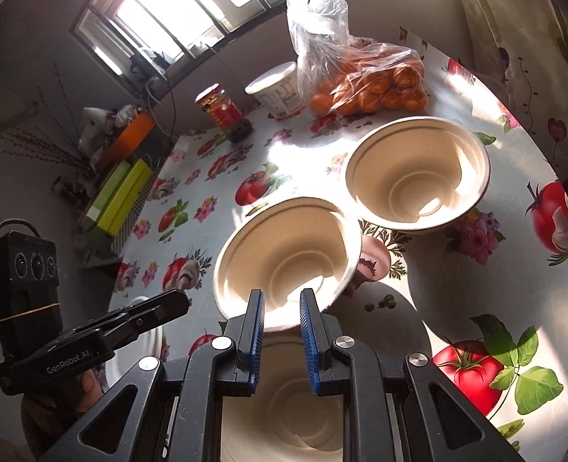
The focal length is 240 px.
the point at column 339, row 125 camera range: 34 centimeters.
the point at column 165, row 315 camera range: 14 centimeters.
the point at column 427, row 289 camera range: 16 centimeters.
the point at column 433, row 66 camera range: 28 centimeters.
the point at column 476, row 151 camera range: 14 centimeters.
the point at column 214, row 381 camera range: 6 centimeters.
